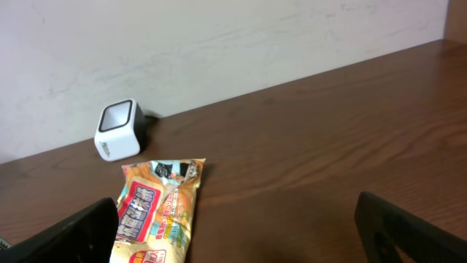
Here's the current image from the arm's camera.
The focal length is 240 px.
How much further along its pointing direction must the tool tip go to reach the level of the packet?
It's 17.7 centimeters.

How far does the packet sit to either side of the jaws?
9.8 centimeters to the left or so.

